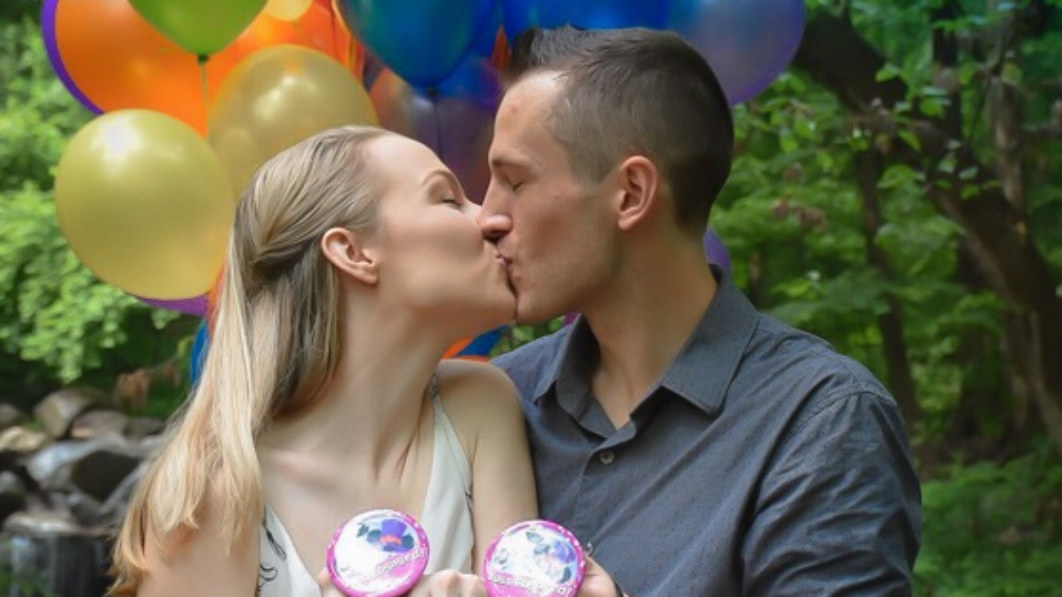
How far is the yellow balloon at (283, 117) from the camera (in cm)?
265.0
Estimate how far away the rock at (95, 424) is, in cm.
1071.1
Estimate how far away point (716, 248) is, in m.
2.852
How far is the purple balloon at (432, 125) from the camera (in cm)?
276.8
